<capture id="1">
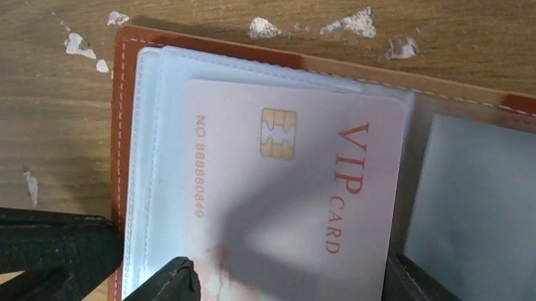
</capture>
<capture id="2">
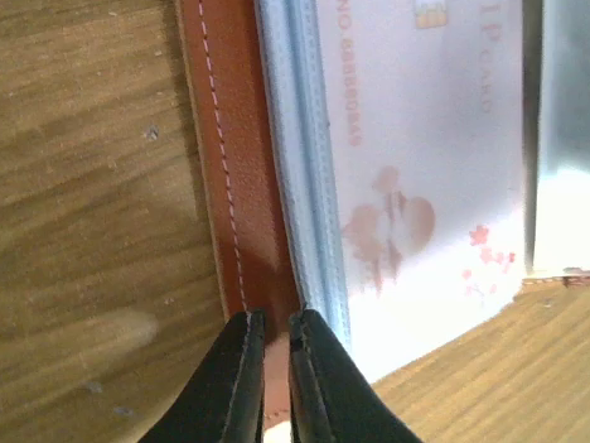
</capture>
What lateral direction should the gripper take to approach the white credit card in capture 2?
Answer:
right
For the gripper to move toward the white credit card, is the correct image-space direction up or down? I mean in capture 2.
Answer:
up
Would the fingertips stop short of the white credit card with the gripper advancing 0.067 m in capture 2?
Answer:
no
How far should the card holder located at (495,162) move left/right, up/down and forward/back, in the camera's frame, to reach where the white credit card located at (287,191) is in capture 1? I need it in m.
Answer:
left 0.043, down 0.008, forward 0.013
